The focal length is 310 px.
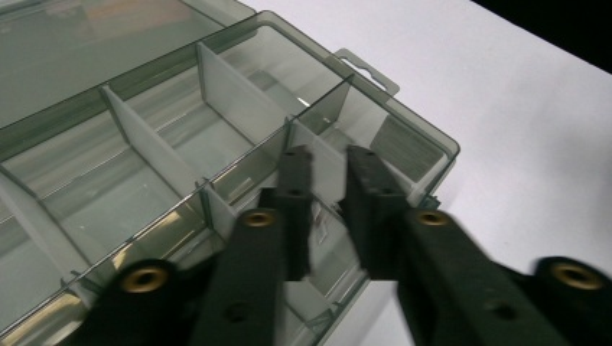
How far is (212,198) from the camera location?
114 millimetres

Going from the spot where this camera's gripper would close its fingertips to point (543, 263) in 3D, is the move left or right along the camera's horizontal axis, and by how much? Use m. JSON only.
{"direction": "right", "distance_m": 0.038}

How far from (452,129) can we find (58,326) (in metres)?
0.229

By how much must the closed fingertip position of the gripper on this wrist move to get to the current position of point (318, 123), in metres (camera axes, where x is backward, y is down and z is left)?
(-0.057, -0.029, 0.003)

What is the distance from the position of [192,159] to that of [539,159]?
22.7 centimetres

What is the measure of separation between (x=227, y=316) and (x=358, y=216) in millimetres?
48

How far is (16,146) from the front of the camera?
4.64 inches

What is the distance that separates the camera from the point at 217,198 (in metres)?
0.111

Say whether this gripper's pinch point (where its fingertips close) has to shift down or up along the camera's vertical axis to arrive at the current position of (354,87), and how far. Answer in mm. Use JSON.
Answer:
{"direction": "up", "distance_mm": 48}

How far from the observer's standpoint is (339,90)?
0.521ft

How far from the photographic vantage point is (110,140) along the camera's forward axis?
0.521ft

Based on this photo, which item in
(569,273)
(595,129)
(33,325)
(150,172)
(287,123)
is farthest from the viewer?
(595,129)

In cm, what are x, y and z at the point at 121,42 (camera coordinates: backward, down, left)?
(-19.6, -8.3, 11.6)

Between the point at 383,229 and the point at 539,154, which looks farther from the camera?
the point at 539,154

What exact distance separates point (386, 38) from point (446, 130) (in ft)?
0.326

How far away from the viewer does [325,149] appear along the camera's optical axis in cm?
13.4

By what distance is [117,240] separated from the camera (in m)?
0.138

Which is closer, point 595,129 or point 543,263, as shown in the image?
point 543,263

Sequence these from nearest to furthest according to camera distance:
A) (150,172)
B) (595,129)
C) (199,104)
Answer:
(150,172) → (199,104) → (595,129)

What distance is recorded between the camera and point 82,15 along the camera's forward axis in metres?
0.201

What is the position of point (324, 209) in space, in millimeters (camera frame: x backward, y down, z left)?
(-163, 19, -9)

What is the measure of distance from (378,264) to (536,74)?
0.934 ft

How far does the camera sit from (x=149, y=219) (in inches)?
5.73

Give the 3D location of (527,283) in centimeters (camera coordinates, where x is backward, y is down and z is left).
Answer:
(-6.1, 2.2, -4.3)

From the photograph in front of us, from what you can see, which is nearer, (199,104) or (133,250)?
(133,250)

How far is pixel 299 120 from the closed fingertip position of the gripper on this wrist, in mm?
41

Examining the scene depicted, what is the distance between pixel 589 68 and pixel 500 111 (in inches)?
5.64
